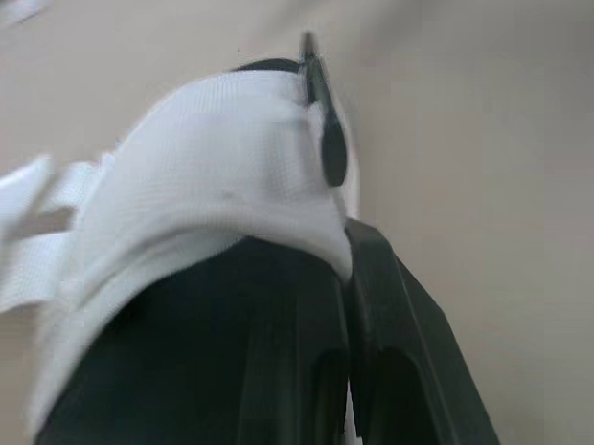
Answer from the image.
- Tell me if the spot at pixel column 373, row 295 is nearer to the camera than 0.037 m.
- No
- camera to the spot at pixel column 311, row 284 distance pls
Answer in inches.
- 2.5 in
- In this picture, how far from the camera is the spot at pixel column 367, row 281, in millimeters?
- 64 mm
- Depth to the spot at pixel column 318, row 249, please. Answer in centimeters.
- 6.8 cm
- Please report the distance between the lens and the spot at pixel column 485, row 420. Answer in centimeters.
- 5.4 cm
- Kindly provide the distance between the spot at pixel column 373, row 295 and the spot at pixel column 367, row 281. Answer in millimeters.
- 3 mm
